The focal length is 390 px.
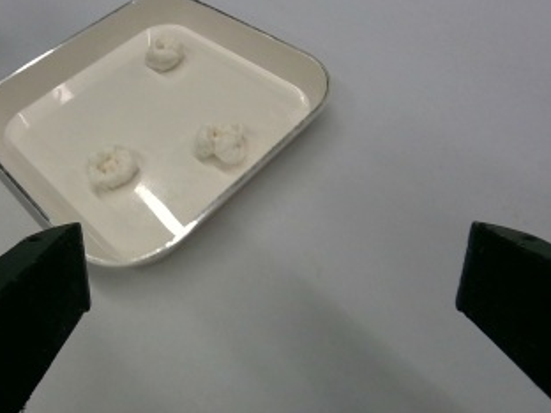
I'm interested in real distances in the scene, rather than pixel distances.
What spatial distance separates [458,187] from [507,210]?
0.85 inches

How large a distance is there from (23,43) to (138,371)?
0.778 ft

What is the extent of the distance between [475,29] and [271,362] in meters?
0.229

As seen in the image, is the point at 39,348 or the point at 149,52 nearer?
the point at 39,348

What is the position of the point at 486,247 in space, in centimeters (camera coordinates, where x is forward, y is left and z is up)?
(8.8, -4.5, -0.9)

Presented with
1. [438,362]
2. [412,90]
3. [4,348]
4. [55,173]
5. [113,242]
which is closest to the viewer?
[4,348]

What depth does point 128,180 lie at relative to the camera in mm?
179

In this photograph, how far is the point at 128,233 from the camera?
16.6 centimetres

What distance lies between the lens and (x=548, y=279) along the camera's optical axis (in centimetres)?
7.5

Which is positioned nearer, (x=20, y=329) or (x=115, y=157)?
(x=20, y=329)

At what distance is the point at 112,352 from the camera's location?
0.141 metres

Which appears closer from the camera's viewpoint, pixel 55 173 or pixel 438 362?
pixel 438 362

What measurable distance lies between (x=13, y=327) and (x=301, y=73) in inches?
7.22

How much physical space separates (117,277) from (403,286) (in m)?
0.117

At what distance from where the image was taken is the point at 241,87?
21.5cm

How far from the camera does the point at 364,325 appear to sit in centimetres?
14.9

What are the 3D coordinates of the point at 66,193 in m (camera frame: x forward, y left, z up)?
(0.177, 0.102, 0.007)

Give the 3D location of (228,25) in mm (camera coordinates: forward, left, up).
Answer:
(224, 28, 107)

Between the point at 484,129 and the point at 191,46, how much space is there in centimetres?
17.1

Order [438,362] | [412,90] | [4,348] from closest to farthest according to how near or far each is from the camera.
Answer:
[4,348] < [438,362] < [412,90]

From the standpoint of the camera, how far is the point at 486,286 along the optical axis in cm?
8.9

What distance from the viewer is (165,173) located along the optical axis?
7.21 inches

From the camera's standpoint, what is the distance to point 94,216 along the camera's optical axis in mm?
171
